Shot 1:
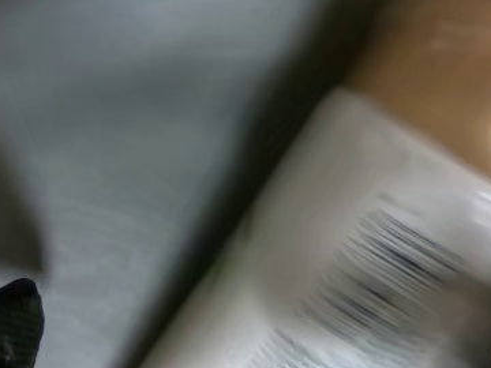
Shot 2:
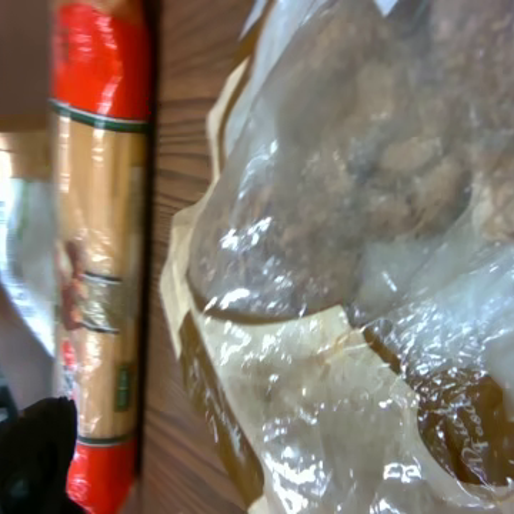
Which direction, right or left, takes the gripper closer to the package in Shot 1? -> right
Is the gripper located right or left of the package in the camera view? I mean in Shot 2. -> right
